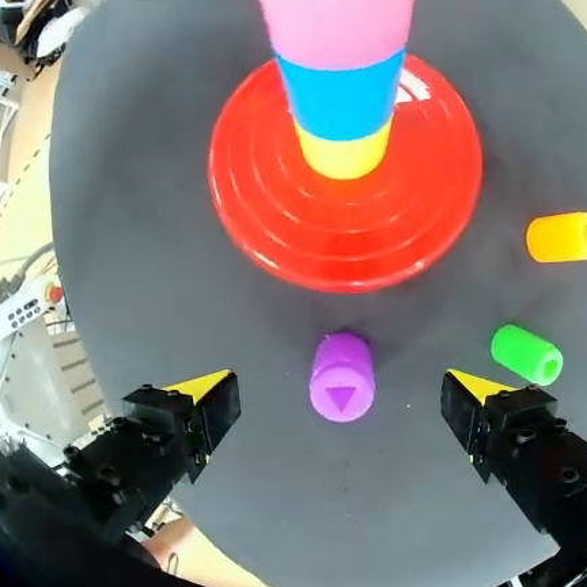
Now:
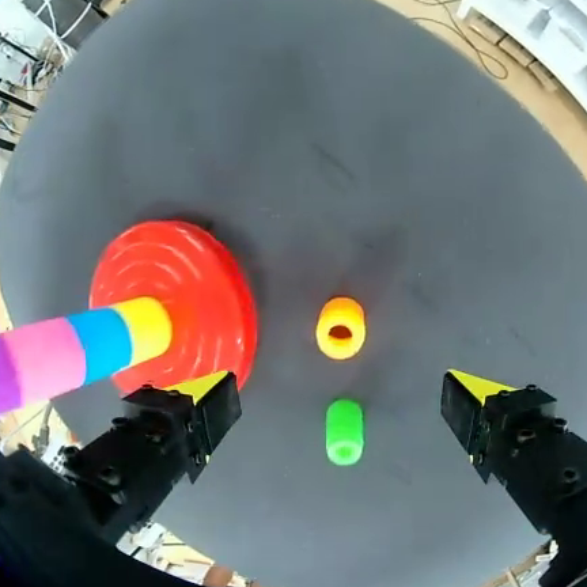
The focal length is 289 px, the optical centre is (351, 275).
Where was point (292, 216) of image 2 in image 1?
[532, 126]
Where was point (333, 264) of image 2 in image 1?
[555, 182]
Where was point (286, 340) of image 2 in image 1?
[498, 228]
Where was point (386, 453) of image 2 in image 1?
hidden
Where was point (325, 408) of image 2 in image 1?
[501, 324]
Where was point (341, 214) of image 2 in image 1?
[567, 149]
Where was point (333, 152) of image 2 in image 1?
[565, 103]
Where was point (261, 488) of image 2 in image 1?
[351, 422]
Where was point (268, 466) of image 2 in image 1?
[386, 390]
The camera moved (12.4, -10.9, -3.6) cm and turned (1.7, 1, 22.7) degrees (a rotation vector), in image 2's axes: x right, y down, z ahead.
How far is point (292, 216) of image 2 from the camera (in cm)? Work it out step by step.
Same point in image 1: (532, 126)
Lens distortion: too large to triangulate
Depth ≈ 20.6 cm
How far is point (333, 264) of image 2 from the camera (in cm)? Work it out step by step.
Same point in image 1: (555, 182)
Lens distortion: too large to triangulate
Depth ≈ 20.7 cm
